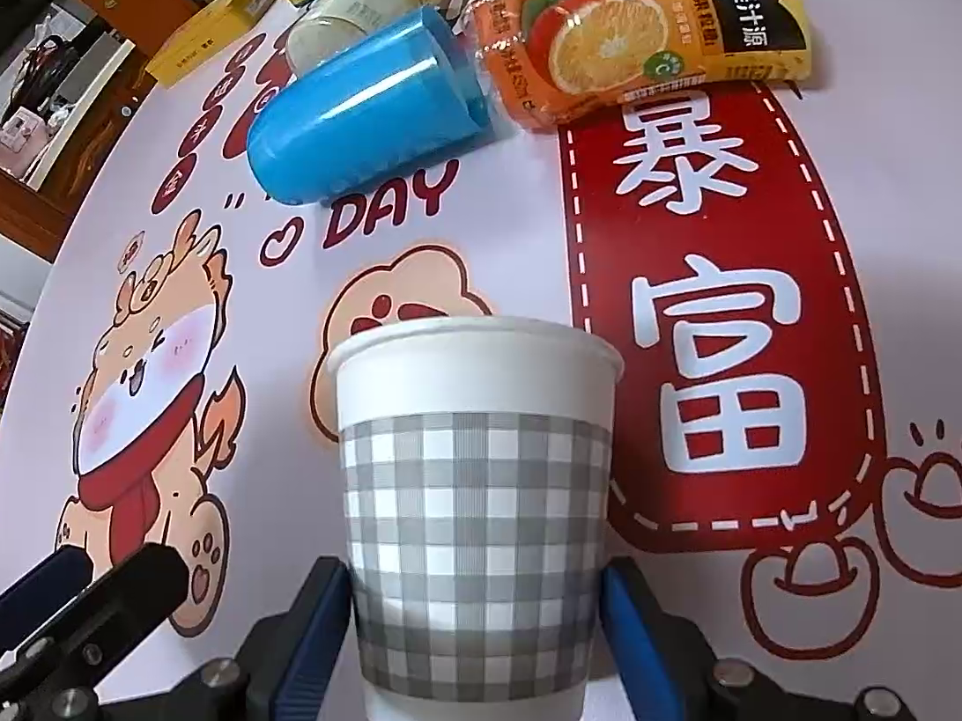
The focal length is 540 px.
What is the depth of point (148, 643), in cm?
21.3
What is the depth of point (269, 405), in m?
0.219
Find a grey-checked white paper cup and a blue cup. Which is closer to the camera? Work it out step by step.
Grey-checked white paper cup: at (474, 427), depth ≈ 10.0 cm
Blue cup: at (395, 97), depth ≈ 17.8 cm
Depths: 10.0 < 17.8
Closer to the camera: grey-checked white paper cup
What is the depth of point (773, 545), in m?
0.124
